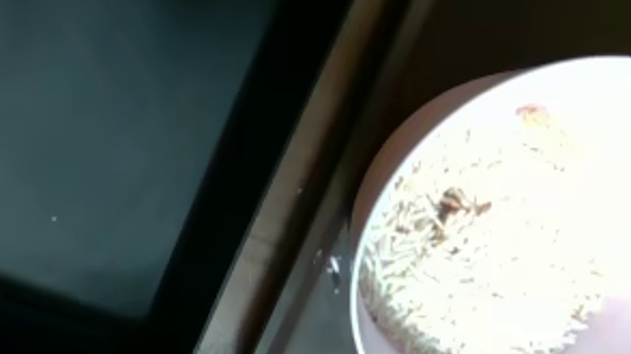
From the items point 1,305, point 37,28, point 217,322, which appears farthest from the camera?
point 217,322

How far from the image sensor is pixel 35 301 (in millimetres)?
221

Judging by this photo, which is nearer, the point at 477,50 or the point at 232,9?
the point at 232,9

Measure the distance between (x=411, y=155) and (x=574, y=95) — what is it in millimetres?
61

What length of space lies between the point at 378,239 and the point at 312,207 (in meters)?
0.024

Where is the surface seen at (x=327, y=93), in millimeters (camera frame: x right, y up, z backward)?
(3, 26, -224)

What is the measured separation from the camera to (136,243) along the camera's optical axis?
0.729 feet

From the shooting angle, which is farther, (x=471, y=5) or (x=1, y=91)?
(x=471, y=5)

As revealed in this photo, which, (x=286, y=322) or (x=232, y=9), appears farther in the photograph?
(x=286, y=322)

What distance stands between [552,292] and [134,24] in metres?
0.160

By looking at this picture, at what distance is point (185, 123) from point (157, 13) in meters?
0.034

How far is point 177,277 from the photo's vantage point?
0.738 ft

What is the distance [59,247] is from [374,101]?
0.363 feet

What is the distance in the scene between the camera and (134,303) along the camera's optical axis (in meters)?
0.228

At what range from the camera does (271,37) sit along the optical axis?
211mm

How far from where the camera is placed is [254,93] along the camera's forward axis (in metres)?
0.213

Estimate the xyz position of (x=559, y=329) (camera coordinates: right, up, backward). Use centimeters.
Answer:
(7.9, -5.1, -24.8)

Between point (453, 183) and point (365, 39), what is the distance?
5.2 centimetres

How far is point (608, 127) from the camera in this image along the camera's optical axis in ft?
0.773

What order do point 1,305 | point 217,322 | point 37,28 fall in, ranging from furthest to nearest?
point 217,322 → point 1,305 → point 37,28

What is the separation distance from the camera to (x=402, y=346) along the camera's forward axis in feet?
0.758

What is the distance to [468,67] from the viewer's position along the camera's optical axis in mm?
229

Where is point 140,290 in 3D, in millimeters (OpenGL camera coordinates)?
(-59, -38, -227)
